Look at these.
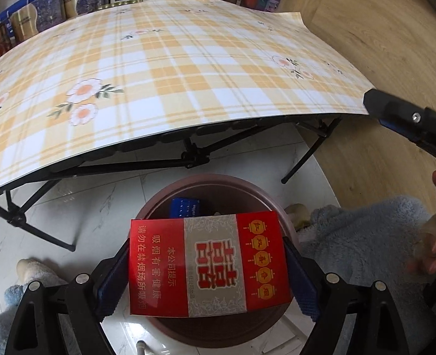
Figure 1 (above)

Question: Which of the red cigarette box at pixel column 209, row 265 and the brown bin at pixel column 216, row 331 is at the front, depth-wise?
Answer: red cigarette box

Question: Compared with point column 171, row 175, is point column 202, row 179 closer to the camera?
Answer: yes

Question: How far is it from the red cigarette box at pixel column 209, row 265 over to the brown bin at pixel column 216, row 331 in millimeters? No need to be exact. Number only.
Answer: 211

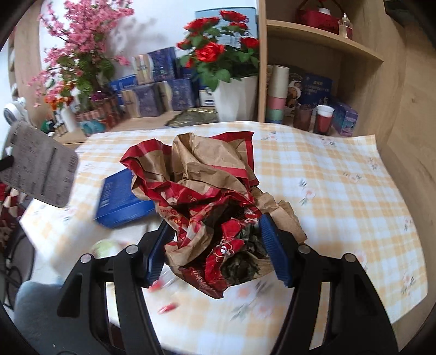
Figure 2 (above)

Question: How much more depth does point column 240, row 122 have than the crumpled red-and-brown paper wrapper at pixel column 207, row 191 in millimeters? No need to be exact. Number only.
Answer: 436

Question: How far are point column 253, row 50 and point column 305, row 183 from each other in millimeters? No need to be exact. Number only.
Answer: 409

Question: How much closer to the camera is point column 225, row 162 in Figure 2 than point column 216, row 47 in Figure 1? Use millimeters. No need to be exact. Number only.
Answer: 109

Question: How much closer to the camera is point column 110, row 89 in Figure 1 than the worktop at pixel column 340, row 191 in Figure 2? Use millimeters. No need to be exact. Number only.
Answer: 161

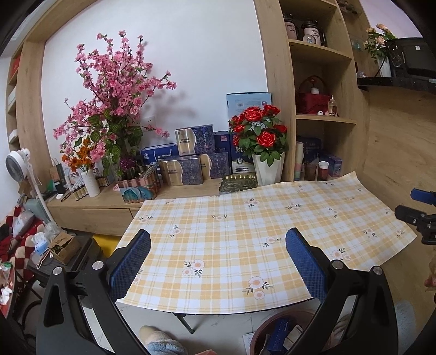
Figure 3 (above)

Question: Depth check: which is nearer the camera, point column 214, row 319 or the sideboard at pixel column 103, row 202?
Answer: point column 214, row 319

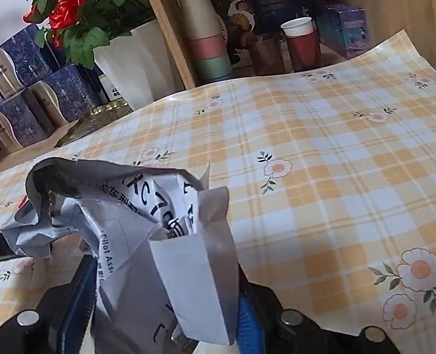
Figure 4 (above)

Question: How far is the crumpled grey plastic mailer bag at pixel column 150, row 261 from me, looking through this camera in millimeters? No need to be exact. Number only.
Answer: 93

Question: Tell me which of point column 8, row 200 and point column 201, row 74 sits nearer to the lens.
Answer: point column 8, row 200

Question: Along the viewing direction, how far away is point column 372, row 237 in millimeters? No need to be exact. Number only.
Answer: 211

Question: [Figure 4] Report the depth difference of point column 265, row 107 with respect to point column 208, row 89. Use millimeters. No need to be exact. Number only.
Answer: -105

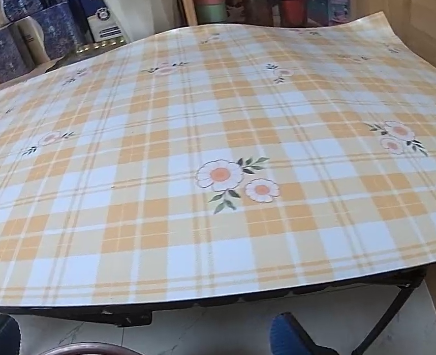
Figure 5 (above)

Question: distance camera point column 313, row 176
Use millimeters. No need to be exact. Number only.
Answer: 251

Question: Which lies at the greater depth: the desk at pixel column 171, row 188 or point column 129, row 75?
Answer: point column 129, row 75

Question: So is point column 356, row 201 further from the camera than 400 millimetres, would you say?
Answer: no

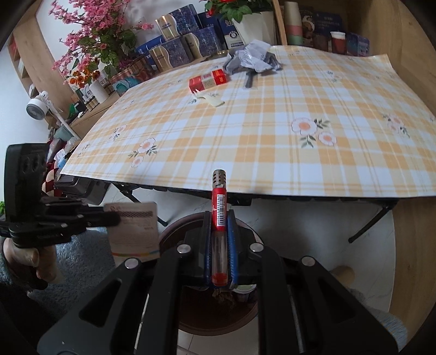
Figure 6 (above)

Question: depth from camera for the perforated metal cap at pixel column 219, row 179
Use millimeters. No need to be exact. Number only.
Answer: 124

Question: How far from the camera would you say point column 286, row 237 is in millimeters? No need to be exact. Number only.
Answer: 571

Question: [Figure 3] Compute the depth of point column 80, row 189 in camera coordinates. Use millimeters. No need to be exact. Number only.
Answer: 960

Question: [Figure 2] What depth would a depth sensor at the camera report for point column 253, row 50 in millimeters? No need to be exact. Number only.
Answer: 400

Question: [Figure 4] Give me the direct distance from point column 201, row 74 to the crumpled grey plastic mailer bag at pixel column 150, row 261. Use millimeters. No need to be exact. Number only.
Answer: 513

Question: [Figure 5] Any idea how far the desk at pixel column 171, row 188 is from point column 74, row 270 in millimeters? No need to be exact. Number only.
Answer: 101

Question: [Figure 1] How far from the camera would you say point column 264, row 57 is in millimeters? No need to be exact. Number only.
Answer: 235

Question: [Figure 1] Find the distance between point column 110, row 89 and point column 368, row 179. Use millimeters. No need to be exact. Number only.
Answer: 846

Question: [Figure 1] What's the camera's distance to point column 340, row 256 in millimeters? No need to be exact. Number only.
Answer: 265

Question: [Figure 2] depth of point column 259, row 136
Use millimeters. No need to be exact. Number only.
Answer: 481

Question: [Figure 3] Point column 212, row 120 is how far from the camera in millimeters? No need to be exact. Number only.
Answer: 1033

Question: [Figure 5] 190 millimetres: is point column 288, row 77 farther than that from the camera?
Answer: yes

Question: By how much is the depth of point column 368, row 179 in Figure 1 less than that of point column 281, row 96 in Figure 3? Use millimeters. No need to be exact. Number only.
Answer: 131

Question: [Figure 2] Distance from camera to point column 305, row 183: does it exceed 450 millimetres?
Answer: no

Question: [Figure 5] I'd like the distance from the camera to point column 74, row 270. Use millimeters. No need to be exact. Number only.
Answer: 195

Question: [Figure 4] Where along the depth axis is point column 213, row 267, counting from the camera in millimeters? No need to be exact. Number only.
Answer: 82

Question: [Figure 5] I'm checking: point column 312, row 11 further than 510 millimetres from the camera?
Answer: yes

